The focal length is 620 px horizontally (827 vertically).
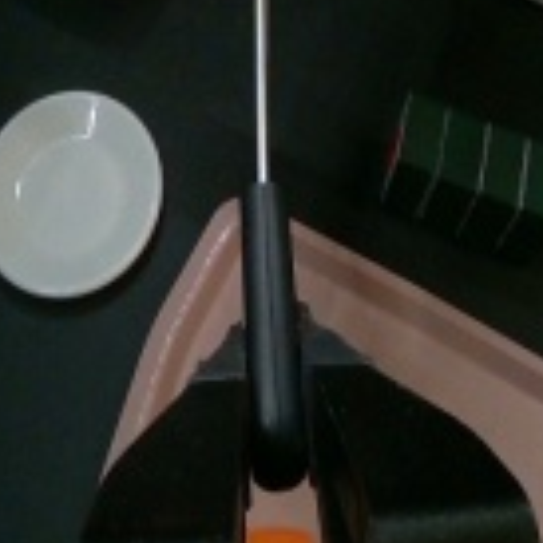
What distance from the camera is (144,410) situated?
0.287 metres

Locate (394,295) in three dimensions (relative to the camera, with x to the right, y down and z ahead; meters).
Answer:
(0.063, 0.009, 0.321)

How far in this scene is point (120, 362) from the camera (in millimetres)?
305

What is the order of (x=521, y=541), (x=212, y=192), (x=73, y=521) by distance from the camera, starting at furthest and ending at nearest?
(x=212, y=192) > (x=73, y=521) > (x=521, y=541)

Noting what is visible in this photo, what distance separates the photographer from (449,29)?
15.79 inches

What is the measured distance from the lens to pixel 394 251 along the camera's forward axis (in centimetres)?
34.0

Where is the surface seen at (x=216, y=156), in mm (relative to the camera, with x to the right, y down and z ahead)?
(-32, -49, 351)

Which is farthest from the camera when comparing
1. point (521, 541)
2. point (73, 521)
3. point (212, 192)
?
point (212, 192)

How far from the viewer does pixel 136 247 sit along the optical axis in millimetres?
319

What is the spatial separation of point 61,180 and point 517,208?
0.785ft

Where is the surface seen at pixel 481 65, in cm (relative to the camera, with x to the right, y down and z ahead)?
(13.2, -9.8, 39.2)

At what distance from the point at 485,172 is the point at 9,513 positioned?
26.1 centimetres

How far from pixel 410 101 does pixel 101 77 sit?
0.589 ft

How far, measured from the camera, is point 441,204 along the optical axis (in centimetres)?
33.1

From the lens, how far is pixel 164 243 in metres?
0.330

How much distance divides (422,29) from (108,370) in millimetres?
252

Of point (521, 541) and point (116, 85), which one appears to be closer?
point (521, 541)

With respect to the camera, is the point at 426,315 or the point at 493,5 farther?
the point at 493,5

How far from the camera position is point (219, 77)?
0.372 m

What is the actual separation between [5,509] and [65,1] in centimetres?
23.5

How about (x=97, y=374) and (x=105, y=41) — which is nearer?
(x=97, y=374)

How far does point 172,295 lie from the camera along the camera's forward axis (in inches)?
12.11

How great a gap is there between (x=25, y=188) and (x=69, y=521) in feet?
0.444
